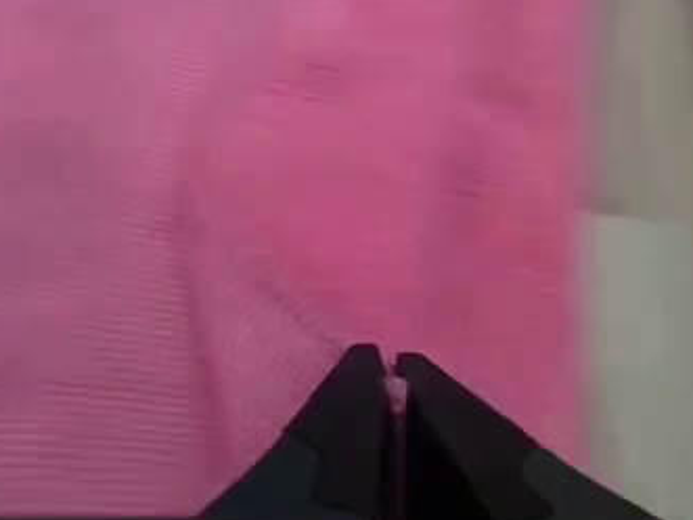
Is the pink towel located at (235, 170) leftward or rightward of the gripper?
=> left
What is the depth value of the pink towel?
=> around 14.2 cm
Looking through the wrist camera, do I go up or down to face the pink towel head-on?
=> up
